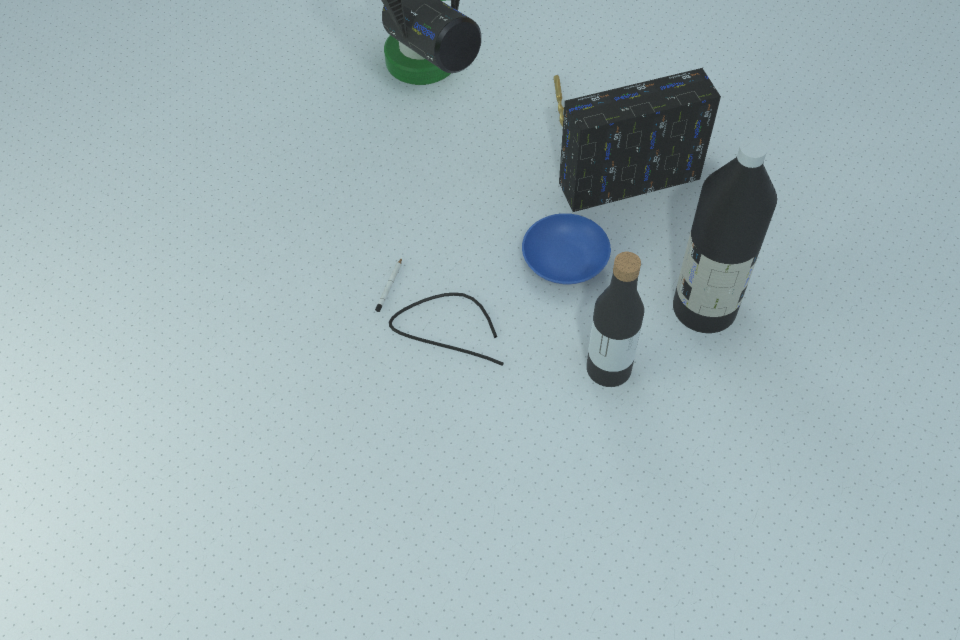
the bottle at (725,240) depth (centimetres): 114.1
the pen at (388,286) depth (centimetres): 134.9
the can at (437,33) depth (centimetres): 108.3
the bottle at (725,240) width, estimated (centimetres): 8.4
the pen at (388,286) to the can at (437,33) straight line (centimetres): 39.1
